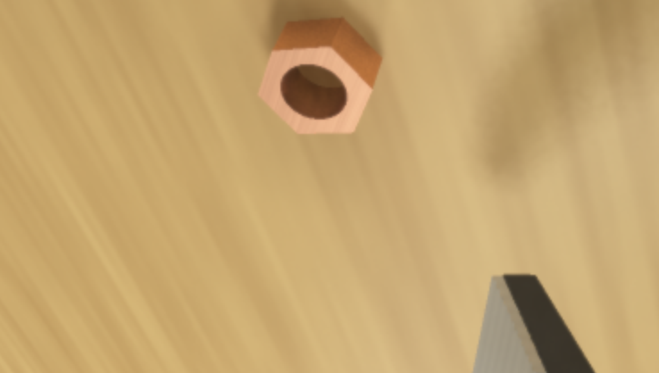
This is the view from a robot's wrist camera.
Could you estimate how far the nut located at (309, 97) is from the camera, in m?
about 0.143 m
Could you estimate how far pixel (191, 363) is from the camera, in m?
about 0.210 m
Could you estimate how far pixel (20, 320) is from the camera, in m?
about 0.218 m
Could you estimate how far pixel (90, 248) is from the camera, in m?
about 0.191 m
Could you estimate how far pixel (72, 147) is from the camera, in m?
about 0.170 m
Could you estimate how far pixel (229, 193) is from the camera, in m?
about 0.168 m
